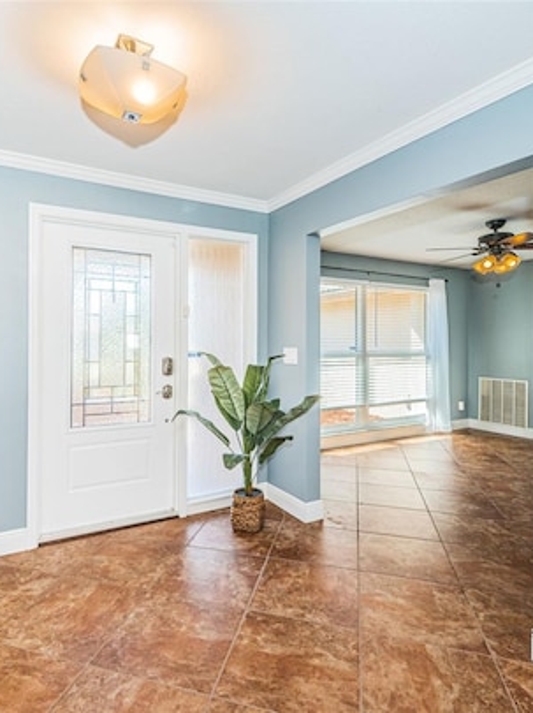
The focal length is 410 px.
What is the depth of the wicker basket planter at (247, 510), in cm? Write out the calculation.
Edge pixels: (245, 488), (245, 533)
Real size ≈ 30.6 cm
Size in the image = 533 − 488 = 45 px
Depth = focal length × real size ÷ size in the image = 410 × 30.6 ÷ 45 = 278.8 cm
